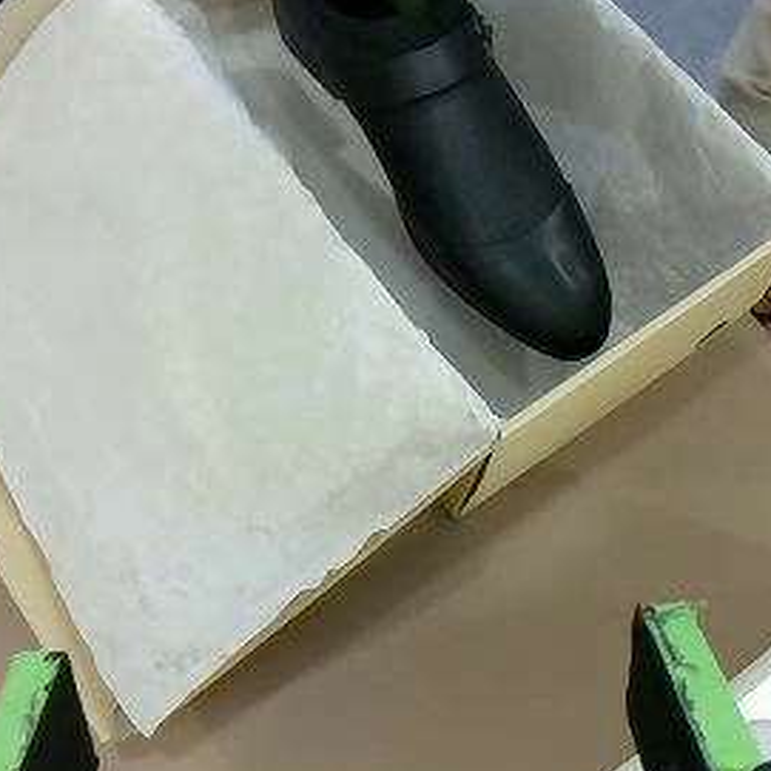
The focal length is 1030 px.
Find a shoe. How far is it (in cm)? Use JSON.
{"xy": [493, 217], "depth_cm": 48.2}
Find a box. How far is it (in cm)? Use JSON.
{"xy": [695, 297], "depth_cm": 44.0}
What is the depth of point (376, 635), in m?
0.49
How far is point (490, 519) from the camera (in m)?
0.52
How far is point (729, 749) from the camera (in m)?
0.10
